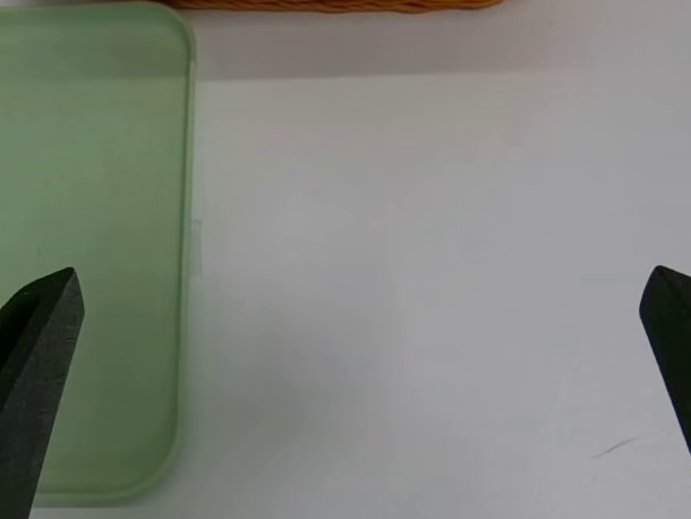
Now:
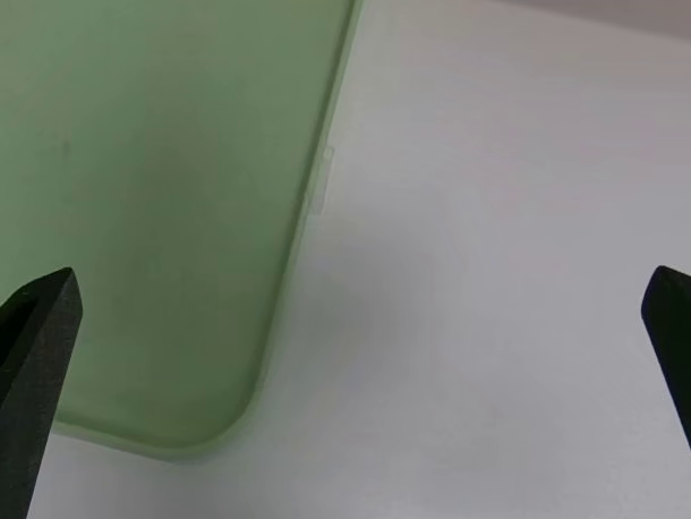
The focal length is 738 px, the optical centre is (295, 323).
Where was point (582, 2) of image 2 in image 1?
[367, 64]
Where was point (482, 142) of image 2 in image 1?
[313, 189]
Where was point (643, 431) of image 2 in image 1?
[496, 383]
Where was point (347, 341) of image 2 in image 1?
[241, 372]
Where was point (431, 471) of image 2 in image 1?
[333, 460]
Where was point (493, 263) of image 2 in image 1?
[344, 281]
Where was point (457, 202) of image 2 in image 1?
[304, 240]
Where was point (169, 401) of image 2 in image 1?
[107, 458]
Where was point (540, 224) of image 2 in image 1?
[375, 241]
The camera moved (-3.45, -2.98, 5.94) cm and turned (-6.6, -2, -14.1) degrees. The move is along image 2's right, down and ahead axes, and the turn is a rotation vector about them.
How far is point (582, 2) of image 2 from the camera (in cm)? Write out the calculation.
In image 1: (367, 64)
Lens distortion: small
With the camera's turn undone = (367, 64) rotated by (6.6, 2, 14.1) degrees = (472, -6)
Disparity in x = 472 - 582 = -110 px
Pixels from centre = 472 - 295 = 177 px
Depth = (focal length · move right - pixels from centre · move ahead) / disparity = (738 · (-3.45) - 177 · 5.94) / (-110) = (-2546.1 - 1051.38) / (-110) = -3597.48 / (-110) = 32.7 cm
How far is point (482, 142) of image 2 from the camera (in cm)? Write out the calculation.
In image 1: (313, 189)
Lens distortion: small
With the camera's turn undone = (313, 189) rotated by (6.6, 2, 14.1) degrees = (383, 111)
Disparity in x = 383 - 482 = -99 px
Pixels from centre = 383 - 295 = 88 px
Depth = (focal length · move right - pixels from centre · move ahead) / disparity = (738 · (-3.45) - 88 · 5.94) / (-99) = (-2546.1 - 522.72) / (-99) = -3068.82 / (-99) = 31.0 cm
